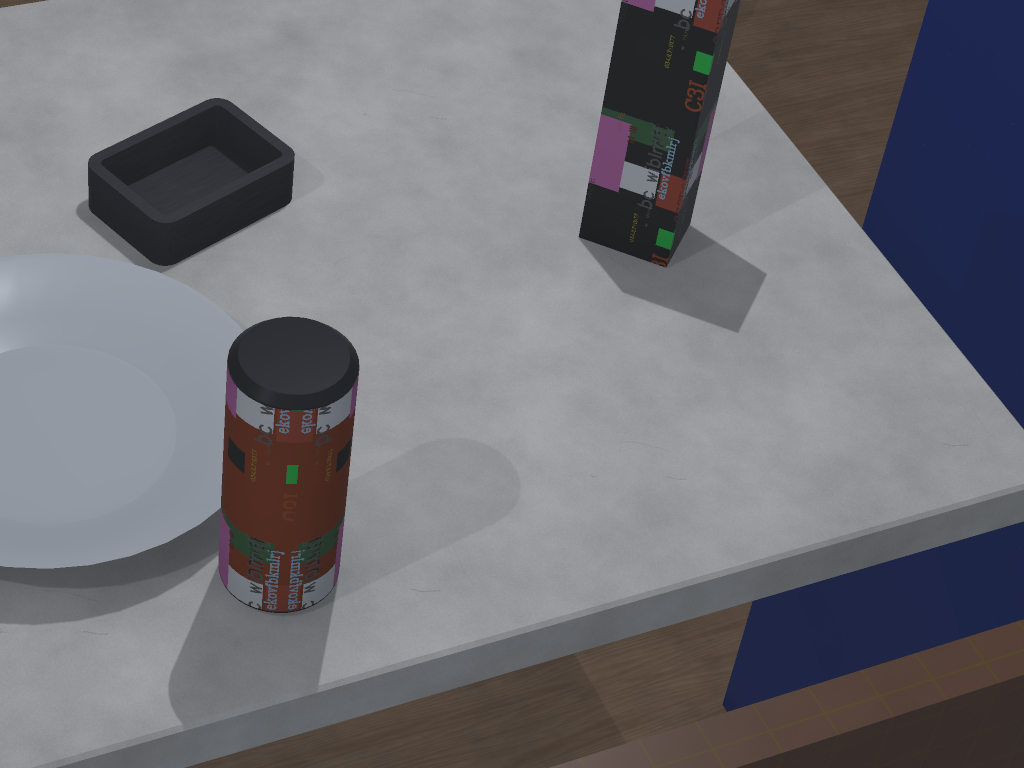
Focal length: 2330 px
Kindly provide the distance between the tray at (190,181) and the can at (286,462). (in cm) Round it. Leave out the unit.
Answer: 31
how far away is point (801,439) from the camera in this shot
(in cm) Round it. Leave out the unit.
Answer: 113
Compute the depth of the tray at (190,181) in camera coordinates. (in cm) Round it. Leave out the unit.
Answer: 121
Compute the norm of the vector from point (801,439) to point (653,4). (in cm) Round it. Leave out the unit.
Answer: 22
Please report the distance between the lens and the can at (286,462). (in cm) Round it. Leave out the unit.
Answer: 94
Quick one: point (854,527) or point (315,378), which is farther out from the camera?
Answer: point (854,527)
